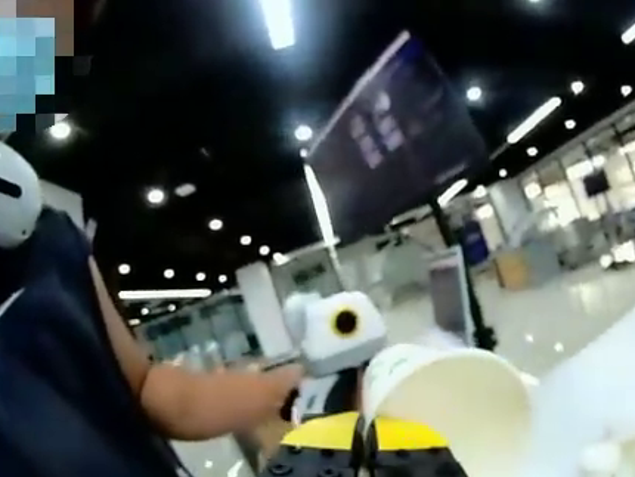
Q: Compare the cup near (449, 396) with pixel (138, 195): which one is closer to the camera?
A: The cup near (449, 396) is closest.
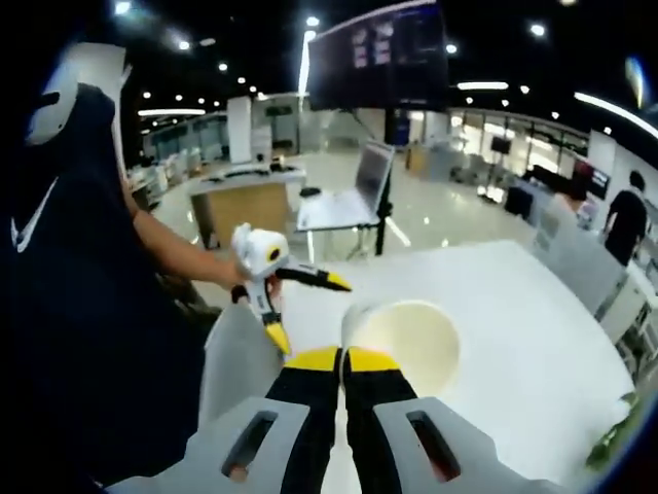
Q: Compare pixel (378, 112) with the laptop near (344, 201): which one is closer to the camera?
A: The laptop near (344, 201) is closest.
